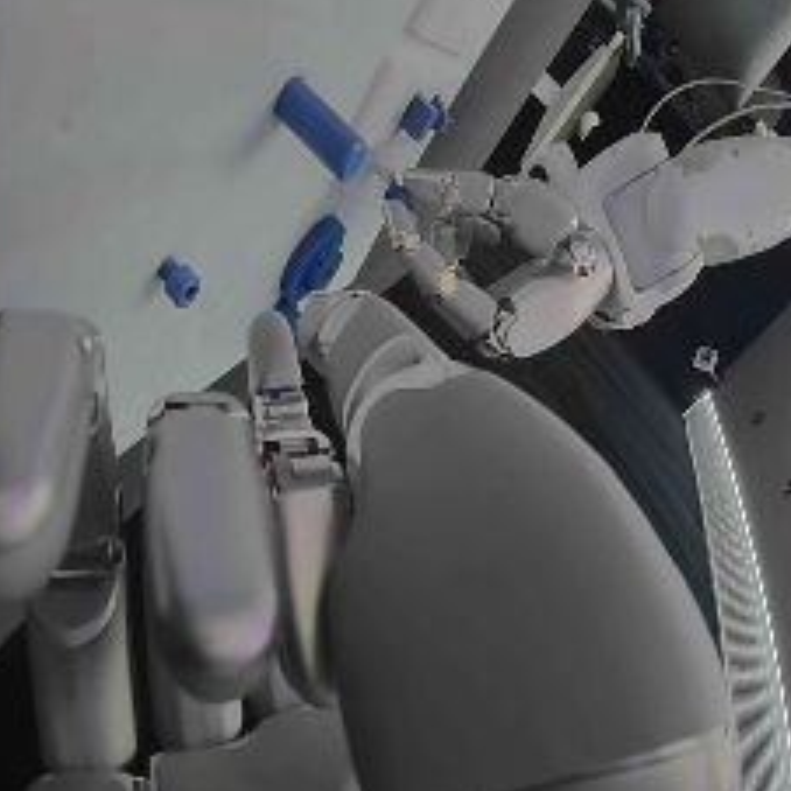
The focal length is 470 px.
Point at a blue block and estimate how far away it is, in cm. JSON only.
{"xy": [299, 106], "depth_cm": 16.2}
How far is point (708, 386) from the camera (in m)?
2.654
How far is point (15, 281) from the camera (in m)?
0.105
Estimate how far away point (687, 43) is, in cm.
111.0
